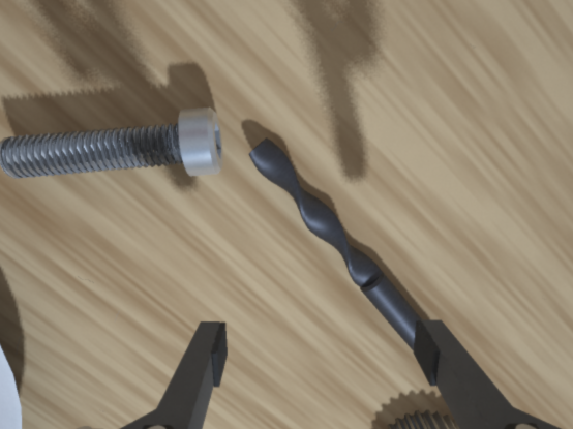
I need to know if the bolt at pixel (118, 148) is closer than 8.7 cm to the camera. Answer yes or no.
No.
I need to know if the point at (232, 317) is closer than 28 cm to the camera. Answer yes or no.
Yes.
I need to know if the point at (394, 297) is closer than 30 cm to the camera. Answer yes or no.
Yes.
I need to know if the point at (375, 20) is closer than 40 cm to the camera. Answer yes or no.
Yes.
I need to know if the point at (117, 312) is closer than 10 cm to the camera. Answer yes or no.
No.
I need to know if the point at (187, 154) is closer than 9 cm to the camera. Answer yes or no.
No.
